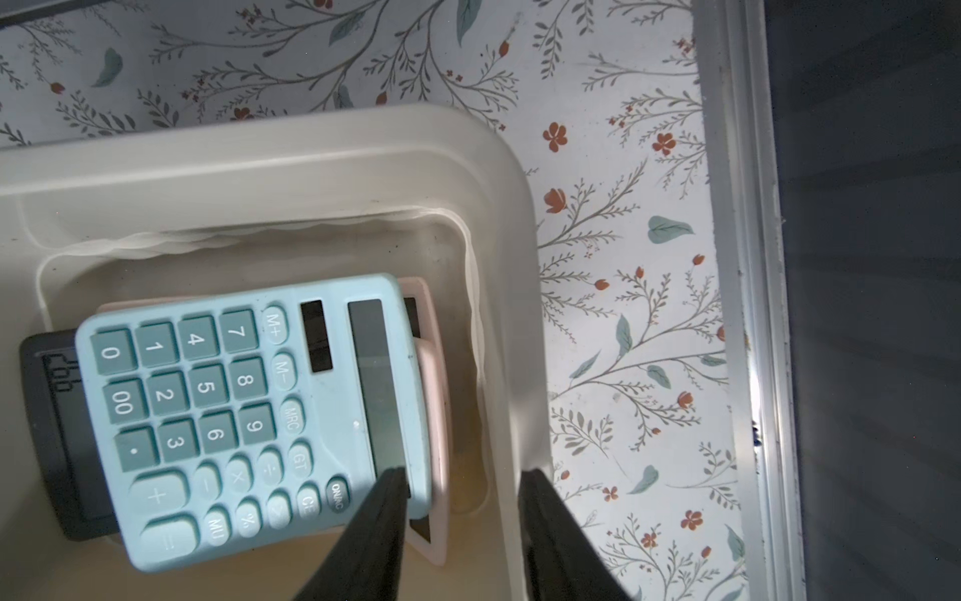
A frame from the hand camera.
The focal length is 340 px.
Q1. If the gripper were to line up with the pink calculator at (x=440, y=395), would it shift left or right?
A1. left

Q2. Distance the end effector must still advance to draw level with the pink calculator at (x=440, y=395) (centimeters)? Just the number.
A2. 7.0

